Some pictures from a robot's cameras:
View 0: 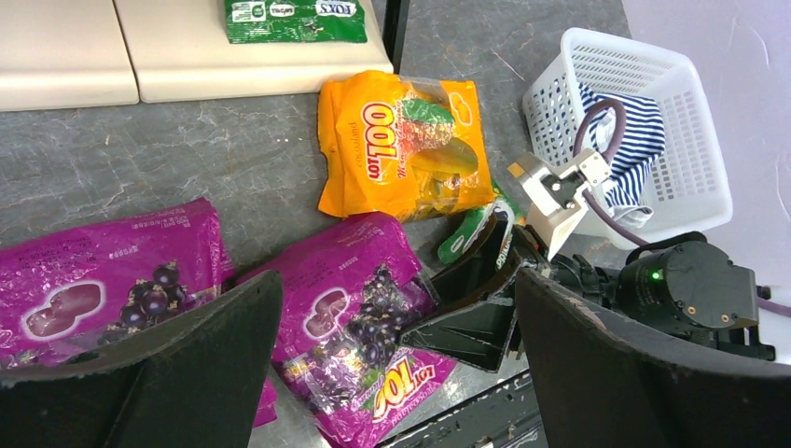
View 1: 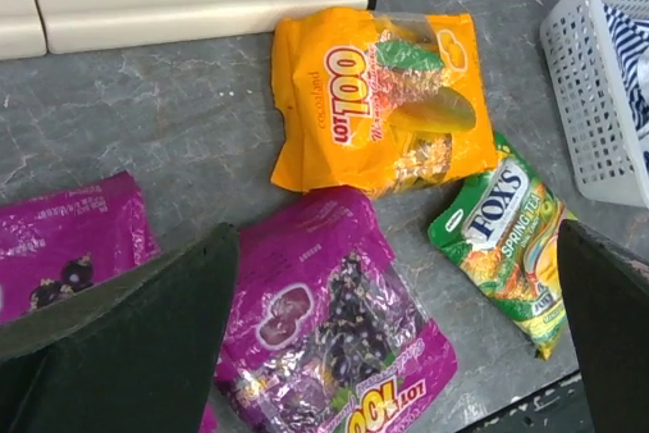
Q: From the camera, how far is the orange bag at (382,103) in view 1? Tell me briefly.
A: Roughly 15.6 inches.
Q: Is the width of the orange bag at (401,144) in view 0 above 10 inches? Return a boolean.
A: False
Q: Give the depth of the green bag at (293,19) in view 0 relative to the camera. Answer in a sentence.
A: I'd say 14.0 inches.
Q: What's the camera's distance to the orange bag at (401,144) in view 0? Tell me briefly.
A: Close to 14.3 inches.
